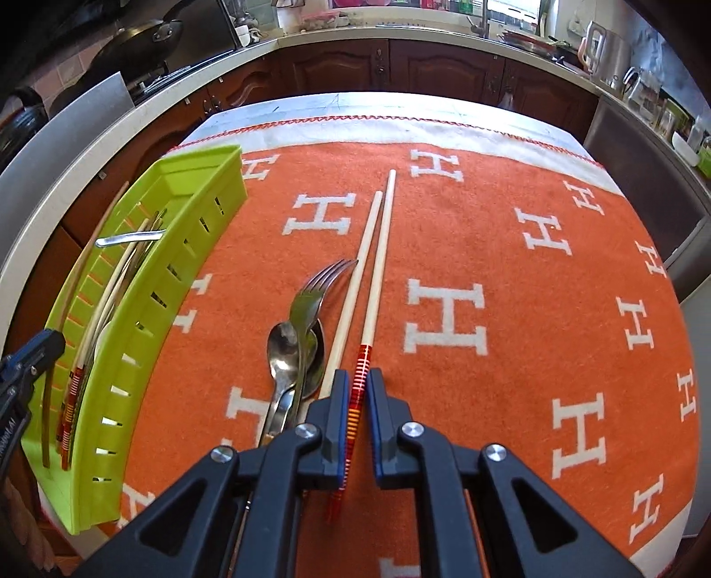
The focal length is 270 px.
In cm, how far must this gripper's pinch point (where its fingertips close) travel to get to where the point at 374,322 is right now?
3.2

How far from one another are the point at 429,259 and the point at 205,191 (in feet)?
0.50

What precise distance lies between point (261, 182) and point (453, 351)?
0.20 m

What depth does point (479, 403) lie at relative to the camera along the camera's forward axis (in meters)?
0.12

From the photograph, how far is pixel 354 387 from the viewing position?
0.12 metres

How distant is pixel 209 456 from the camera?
6.1 cm

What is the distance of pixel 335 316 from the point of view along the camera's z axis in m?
0.15

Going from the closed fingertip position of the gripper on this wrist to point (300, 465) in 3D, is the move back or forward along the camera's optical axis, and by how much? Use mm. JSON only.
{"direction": "back", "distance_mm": 63}

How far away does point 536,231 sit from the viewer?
0.562 ft

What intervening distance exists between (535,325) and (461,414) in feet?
0.23

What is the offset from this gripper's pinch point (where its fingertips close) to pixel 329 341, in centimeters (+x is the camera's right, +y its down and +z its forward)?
(-1.5, -1.8, 1.1)

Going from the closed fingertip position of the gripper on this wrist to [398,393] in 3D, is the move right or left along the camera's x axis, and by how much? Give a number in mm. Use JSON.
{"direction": "right", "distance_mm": 19}

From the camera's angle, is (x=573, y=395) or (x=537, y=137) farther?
(x=537, y=137)

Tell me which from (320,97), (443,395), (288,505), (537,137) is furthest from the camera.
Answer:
(320,97)

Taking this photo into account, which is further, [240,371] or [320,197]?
[320,197]

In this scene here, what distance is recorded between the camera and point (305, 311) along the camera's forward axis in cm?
13.0

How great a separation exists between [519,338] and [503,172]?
170 millimetres

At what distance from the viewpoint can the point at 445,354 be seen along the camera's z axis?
133 millimetres

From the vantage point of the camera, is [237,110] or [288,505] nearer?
[288,505]

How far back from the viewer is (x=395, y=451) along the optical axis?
73mm

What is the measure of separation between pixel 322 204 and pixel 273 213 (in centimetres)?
3.8

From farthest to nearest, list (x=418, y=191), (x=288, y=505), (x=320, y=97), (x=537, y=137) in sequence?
(x=320, y=97)
(x=537, y=137)
(x=418, y=191)
(x=288, y=505)

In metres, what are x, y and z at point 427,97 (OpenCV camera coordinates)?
(0.113, -0.329, 0.324)

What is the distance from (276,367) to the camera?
126 mm

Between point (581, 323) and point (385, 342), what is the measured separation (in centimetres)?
13.4

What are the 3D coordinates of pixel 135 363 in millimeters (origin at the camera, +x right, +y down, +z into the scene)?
(-130, 34, 119)

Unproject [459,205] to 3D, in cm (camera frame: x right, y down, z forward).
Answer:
(7.8, -7.6, 18.4)
